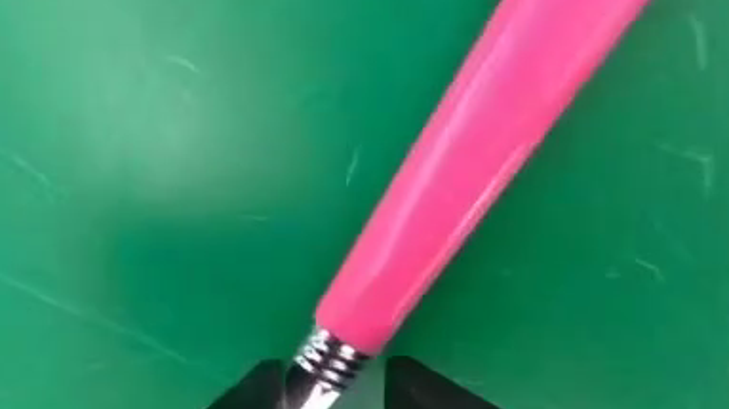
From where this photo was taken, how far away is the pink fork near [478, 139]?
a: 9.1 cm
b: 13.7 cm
a

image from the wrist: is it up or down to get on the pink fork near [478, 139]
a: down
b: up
b

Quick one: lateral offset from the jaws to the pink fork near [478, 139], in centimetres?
Right by 2.0 cm.

